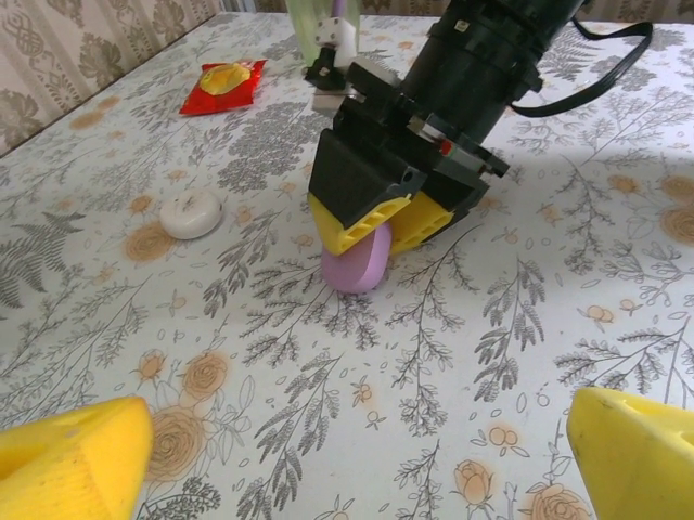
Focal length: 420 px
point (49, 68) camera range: 50.7 centimetres.
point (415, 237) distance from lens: 27.8 centimetres.
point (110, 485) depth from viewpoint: 8.0 centimetres.
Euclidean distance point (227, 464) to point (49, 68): 53.7 centimetres.
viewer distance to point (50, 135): 48.7 centimetres.
